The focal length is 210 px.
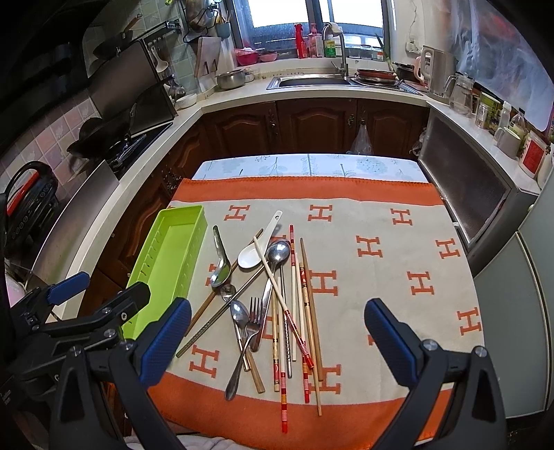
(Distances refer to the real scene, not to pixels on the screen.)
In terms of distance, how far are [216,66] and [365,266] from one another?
132.9cm

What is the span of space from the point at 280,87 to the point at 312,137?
12.76 inches

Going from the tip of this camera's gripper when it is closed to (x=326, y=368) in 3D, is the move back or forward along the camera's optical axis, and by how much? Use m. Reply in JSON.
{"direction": "forward", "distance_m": 0.115}

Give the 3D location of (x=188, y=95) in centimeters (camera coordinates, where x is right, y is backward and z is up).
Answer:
(-49.2, -89.0, 78.9)

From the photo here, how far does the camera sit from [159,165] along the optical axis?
59.5cm

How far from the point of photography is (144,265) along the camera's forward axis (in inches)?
14.24

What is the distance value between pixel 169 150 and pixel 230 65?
879 mm

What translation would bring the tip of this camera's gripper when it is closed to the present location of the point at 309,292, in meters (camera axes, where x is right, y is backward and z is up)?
(0.047, -0.186, -0.046)

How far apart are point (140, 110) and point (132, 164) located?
1.423ft

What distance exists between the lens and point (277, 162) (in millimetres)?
564

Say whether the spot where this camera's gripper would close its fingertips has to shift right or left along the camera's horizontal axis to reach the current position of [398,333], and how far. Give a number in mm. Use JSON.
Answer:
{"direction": "right", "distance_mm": 54}

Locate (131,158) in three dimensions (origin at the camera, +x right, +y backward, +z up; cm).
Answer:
(-51.6, -57.4, 28.3)

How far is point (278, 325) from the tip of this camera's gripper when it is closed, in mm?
185

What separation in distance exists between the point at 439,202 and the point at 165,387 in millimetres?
662

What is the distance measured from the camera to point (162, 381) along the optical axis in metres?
0.244

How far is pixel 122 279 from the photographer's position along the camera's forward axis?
441 millimetres

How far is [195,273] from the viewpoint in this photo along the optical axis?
36.7 centimetres

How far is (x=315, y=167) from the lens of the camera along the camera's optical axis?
20.82 inches

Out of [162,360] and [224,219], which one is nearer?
[162,360]

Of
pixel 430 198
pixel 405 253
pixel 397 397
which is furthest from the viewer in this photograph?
pixel 430 198

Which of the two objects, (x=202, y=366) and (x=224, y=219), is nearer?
(x=202, y=366)

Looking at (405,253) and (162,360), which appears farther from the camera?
(405,253)

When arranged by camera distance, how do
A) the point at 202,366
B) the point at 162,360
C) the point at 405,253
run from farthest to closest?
the point at 405,253 → the point at 202,366 → the point at 162,360

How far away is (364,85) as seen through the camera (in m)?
0.773

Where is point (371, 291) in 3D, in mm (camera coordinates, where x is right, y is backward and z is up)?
(148, -303, -84)

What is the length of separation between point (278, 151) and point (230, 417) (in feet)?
3.414

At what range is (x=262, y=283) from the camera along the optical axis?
341 mm
